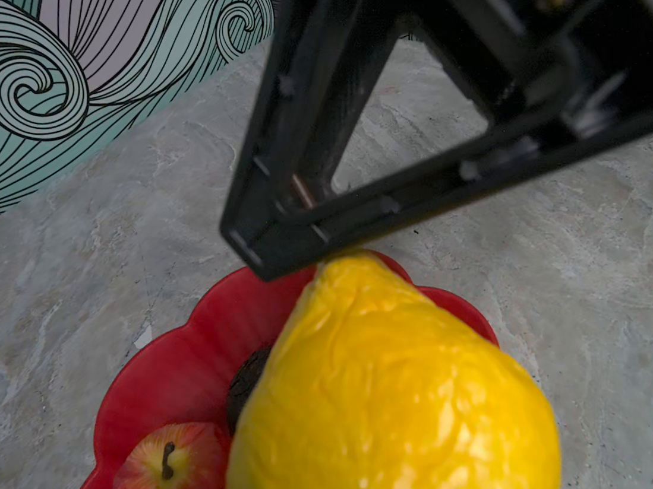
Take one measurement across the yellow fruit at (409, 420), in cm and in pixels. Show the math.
Real span ≈ 5.1 cm
Edges: (239, 420), (554, 420)
Span in pixels = 554 − 239 = 315 px
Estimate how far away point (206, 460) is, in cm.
20.2
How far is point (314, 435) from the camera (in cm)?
5.8
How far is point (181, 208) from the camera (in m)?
0.445
